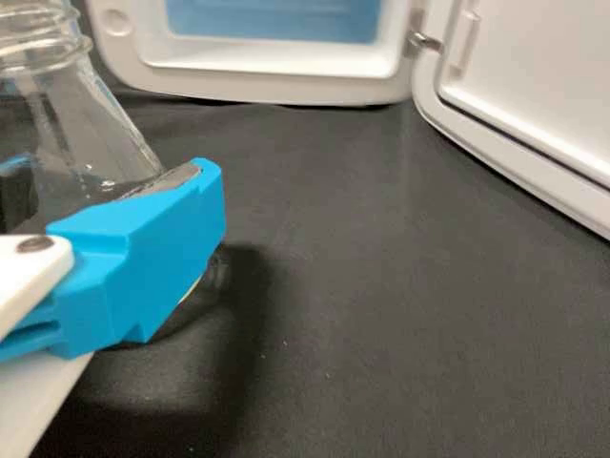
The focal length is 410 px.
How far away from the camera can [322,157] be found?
0.286 m

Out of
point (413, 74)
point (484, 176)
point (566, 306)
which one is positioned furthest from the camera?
point (413, 74)

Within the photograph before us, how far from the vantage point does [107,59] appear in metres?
0.335

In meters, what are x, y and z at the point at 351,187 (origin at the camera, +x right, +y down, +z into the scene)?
(0.031, -0.027, 0.260)

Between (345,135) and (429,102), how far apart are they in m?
0.075

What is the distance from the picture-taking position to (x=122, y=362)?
166mm

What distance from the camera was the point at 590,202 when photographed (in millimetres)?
231

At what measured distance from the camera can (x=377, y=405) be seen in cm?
15.5

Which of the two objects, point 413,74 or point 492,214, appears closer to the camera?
point 492,214

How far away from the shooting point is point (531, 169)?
0.260 m

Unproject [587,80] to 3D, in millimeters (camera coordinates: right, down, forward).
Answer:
(153, -80, 224)

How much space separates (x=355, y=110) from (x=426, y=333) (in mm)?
223

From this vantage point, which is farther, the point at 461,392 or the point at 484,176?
the point at 484,176

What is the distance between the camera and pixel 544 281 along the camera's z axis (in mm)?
203

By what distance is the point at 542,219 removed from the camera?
23.8 cm

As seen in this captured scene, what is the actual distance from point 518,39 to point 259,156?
177mm

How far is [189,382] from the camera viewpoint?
0.525ft

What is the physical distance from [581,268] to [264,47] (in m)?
0.302

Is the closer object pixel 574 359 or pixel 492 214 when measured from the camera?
pixel 574 359

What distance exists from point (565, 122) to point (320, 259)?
163mm

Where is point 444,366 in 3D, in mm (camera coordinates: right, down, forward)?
(57, 55, 167)

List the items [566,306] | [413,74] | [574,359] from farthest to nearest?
[413,74], [566,306], [574,359]
